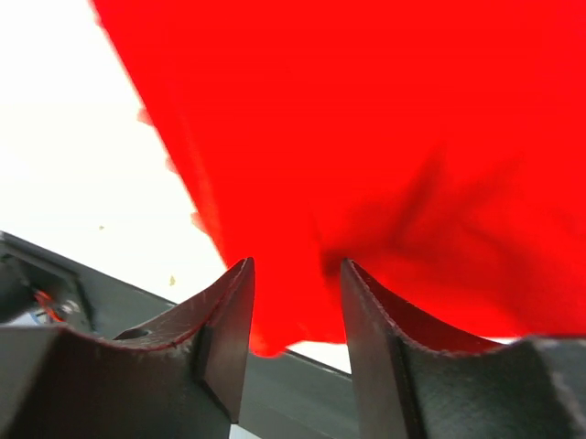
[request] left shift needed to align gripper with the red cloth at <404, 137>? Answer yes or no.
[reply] no
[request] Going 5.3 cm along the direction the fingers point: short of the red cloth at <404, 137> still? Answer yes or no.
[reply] no
